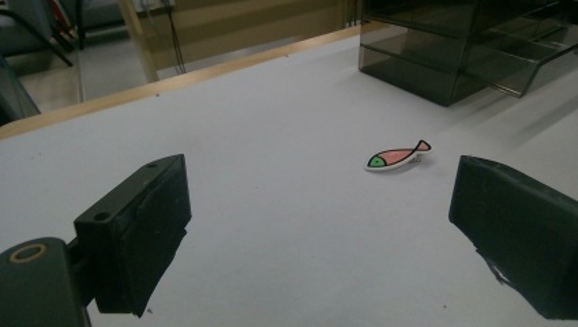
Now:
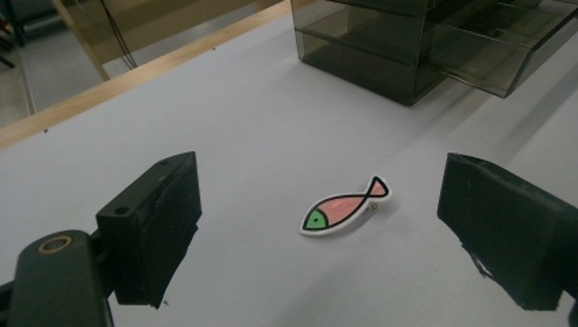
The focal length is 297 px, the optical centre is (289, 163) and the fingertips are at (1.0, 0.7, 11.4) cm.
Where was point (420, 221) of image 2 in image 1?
[451, 171]
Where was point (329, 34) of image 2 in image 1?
[388, 50]
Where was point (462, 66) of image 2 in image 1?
[498, 79]
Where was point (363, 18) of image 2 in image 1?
[420, 39]
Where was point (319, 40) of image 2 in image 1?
[379, 54]
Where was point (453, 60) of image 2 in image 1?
[486, 73]
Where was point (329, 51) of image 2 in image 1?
[385, 63]
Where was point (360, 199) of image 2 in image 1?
[409, 152]
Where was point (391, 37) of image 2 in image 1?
[439, 53]
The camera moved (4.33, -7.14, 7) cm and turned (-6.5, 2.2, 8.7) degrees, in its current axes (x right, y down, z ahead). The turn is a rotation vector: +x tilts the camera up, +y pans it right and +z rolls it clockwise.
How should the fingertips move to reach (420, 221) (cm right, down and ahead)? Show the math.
Same point in image 1: (451, 171)
Lens distortion: small
Corrected for the turn = (451, 171) rotated by (6.5, -2.2, -8.7) degrees = (435, 114)
Disparity in y = 114 − 221 = -107 px
Pixels from centre = 114 − 163 = -49 px
Depth = (focal length × move down − pixels from centre × move ahead) ÷ disparity = (297 × (-7.14) − (-49) × 7) ÷ (-107) = (-2120.58 − (-343)) ÷ (-107) = -1777.58 ÷ (-107) = 16.6 cm
Right of the camera = (x − centre x) × depth ÷ focal length = (420 − 289) × 16.6 ÷ 297 = 7.3 cm
Down from the camera = (y − centre y) × depth ÷ focal length = (221 − 163) × 16.6 ÷ 297 = 3.2 cm
Offset = (right, down, depth) − fingertips = (7.3, 3.2, 16.6) − (1.0, 0.7, 11.4) = (6.3, 2.5, 5.2) cm
Between the fingers? no
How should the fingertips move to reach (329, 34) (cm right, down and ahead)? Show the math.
Same point in image 1: (388, 50)
Lens distortion: small
Corrected for the turn = (388, 50) rotated by (6.5, -2.2, -8.7) degrees = (359, -3)
Disparity in y = -3 − 34 = -37 px
Pixels from centre = -3 − 163 = -166 px
Depth = (focal length × move down − pixels from centre × move ahead) ÷ disparity = (297 × (-7.14) − (-166) × 7) ÷ (-37) = (-2120.58 − (-1162)) ÷ (-37) = -958.58 ÷ (-37) = 25.9 cm
Right of the camera = (x − centre x) × depth ÷ focal length = (329 − 289) × 25.9 ÷ 297 = 3.5 cm
Down from the camera = (y − centre y) × depth ÷ focal length = (34 − 163) × 25.9 ÷ 297 = -11.2 cm
Offset = (right, down, depth) − fingertips = (3.5, -11.2, 25.9) − (1.0, 0.7, 11.4) = (2.5, -11.9, 14.5) cm
Between the fingers? no
